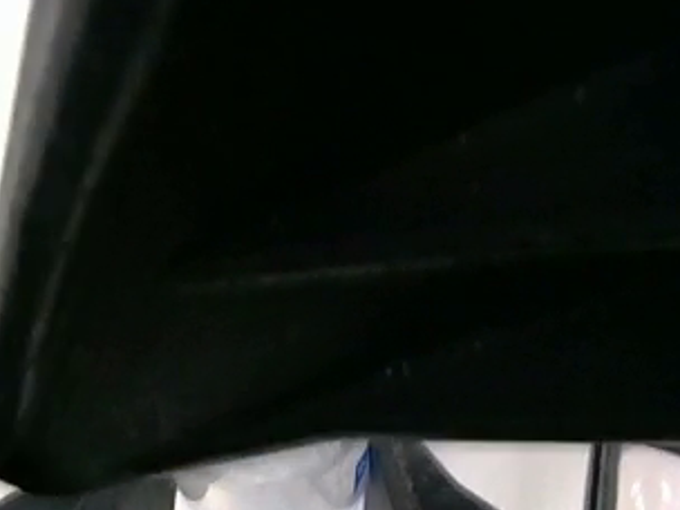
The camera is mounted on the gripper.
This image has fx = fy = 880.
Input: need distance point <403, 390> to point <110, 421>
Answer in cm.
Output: 2.1 cm.
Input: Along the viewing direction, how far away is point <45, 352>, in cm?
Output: 5.4 cm.
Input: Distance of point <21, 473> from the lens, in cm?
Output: 6.3 cm.
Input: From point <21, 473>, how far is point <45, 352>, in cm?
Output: 1.5 cm.
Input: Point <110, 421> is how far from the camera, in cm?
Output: 6.1 cm.
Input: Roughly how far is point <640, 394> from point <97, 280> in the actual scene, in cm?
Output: 3.7 cm.
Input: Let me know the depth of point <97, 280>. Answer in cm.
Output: 5.0 cm.
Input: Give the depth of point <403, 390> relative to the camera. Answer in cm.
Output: 6.4 cm.
